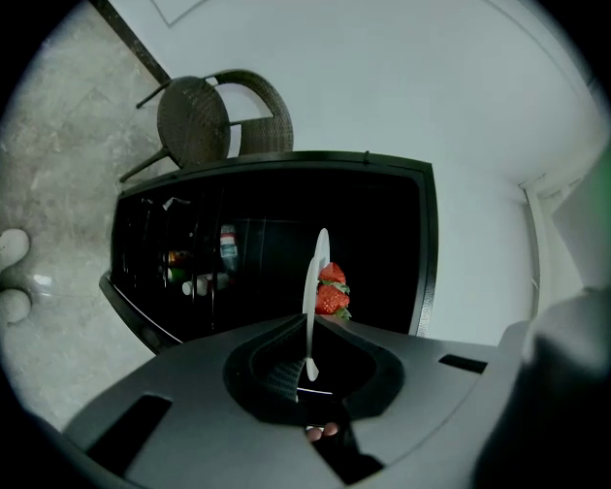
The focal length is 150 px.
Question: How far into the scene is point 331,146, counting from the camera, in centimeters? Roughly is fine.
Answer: Approx. 71 cm.

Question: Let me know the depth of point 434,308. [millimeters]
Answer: Approx. 632 mm.

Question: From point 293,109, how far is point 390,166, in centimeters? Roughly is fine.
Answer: Approx. 75 cm.

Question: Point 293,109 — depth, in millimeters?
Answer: Approx. 607 mm.

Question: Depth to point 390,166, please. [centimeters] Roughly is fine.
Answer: Approx. 20 cm.

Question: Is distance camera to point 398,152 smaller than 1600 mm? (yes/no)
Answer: Yes.

